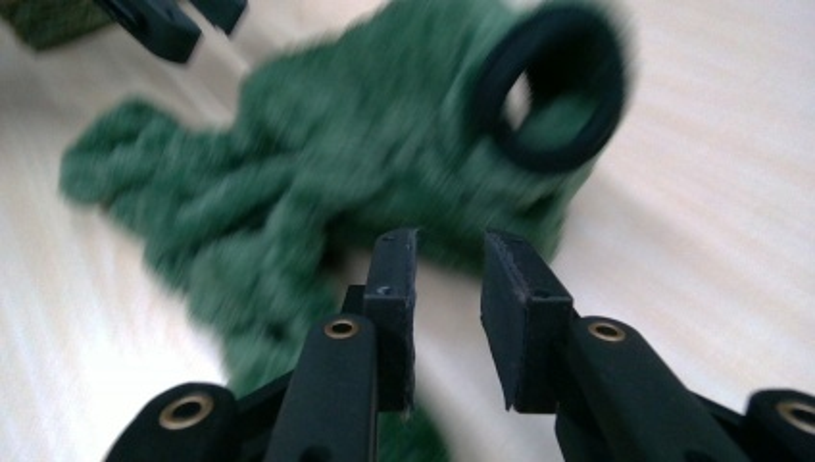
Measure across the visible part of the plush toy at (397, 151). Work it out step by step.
Physical size ≈ 19.3 cm
Opposite edges: (150, 263), (620, 52)
Size in pixels = √((620 - 150)² + (263 - 52)²) = 515 px
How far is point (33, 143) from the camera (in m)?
0.234
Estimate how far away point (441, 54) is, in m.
0.135
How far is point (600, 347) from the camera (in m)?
0.064
